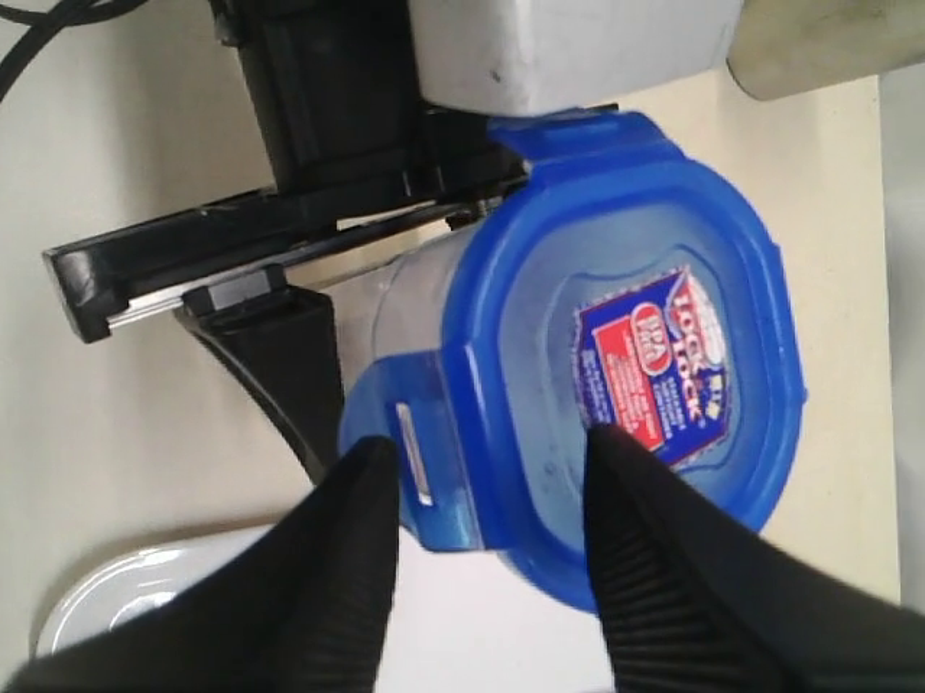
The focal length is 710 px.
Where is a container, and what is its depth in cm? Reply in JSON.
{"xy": [617, 296], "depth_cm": 12.3}
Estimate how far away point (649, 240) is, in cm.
12.6
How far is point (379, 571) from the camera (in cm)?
10.3
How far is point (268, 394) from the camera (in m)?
0.146
